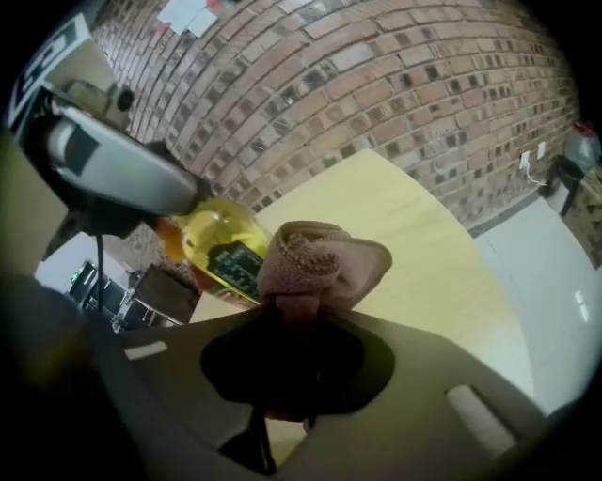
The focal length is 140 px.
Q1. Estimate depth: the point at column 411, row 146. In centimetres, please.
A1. I'd say 34.7 centimetres.

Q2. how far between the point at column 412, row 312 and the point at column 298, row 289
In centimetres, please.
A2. They're about 9.8 centimetres apart.

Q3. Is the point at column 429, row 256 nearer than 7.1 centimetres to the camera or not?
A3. No.

